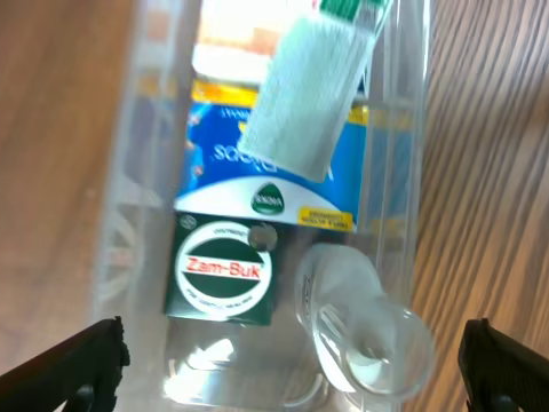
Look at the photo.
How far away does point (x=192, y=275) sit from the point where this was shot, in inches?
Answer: 9.2
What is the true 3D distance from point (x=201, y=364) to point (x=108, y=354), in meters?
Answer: 0.185
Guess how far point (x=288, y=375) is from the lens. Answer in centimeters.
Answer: 25.7
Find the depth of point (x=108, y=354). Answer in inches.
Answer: 3.5
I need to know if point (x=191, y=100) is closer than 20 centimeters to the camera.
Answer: No
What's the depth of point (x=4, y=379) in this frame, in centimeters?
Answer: 6.6
